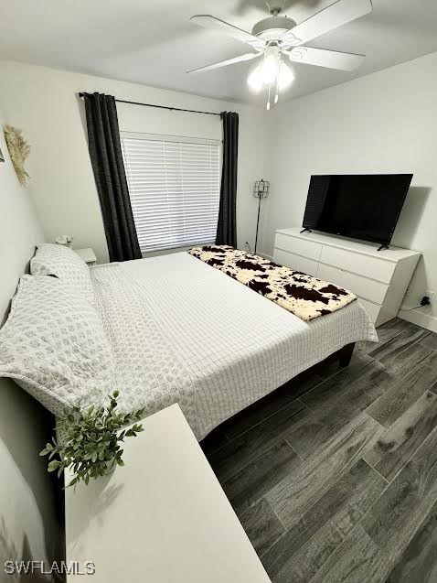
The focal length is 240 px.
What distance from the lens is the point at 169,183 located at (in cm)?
314

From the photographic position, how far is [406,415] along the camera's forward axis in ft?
5.09

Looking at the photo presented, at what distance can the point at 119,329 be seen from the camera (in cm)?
138

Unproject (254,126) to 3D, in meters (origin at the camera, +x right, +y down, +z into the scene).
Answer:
(0.53, -2.44, 3.50)

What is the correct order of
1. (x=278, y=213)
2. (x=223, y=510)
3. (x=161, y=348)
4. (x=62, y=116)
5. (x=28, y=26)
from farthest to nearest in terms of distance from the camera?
(x=278, y=213) > (x=62, y=116) > (x=28, y=26) > (x=161, y=348) > (x=223, y=510)

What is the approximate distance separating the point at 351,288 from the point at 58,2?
3129mm

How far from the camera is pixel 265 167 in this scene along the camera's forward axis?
3834mm

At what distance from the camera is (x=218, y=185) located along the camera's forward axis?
3500mm

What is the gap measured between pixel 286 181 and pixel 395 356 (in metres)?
2.80

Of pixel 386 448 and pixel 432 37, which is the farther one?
pixel 432 37

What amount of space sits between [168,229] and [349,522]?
3.24 metres

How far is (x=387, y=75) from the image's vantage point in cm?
231

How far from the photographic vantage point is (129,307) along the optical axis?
63.9 inches

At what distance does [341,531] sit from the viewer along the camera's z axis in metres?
1.05

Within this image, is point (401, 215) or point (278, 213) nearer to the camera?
point (401, 215)

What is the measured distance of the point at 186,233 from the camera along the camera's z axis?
138 inches

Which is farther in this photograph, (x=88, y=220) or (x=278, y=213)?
(x=278, y=213)

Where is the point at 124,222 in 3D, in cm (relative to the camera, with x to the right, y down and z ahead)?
(-113, -82, 284)

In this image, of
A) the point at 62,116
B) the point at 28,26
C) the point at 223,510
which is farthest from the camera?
the point at 62,116

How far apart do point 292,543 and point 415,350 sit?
1925 mm

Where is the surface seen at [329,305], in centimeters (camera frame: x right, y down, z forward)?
(75, 9, 161)

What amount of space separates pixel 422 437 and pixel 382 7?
2.61 m

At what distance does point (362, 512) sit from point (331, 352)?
2.66ft
